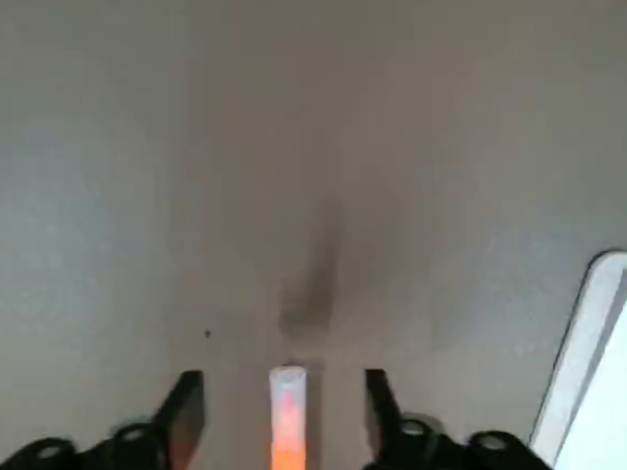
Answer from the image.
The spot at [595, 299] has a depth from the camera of 17.0 cm.
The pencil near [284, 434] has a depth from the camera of 18.5 cm.
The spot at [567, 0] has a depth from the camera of 14.5 cm.
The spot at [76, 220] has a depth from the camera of 17.6 cm.
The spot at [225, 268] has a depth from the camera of 17.8 cm.
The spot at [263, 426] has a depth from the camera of 19.7 cm.
